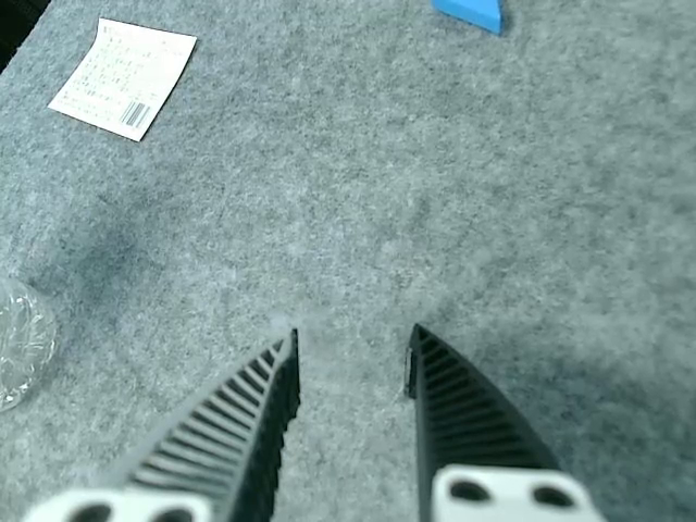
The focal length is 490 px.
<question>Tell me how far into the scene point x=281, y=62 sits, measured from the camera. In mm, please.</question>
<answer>236</answer>
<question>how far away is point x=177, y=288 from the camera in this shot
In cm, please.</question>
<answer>21.9</answer>
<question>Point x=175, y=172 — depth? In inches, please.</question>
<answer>9.5</answer>
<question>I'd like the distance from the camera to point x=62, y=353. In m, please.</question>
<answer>0.232</answer>
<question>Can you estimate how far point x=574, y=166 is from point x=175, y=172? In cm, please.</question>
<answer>17.7</answer>
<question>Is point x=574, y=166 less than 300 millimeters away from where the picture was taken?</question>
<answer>Yep.</answer>
